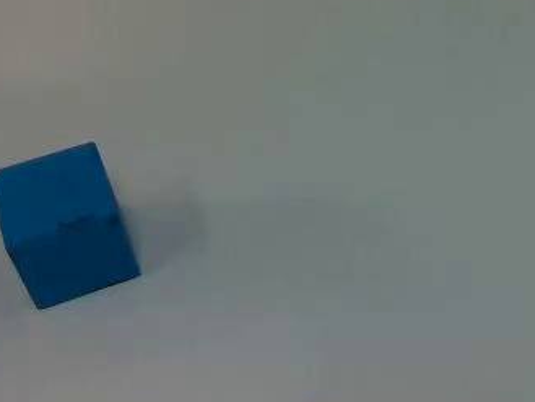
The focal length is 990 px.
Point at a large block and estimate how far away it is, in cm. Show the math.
Position in the image: (62, 222)
Opposite edges: (38, 157), (86, 295)
Size in pixels = √((86 - 38)² + (295 - 157)²) = 146 px
Actual size ≈ 6.8 cm
Depth = focal length × actual size / size in pixels = 990 × 6.8 / 146 = 46.1 cm
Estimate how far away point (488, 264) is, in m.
0.48
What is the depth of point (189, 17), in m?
0.61
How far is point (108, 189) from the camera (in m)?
0.45
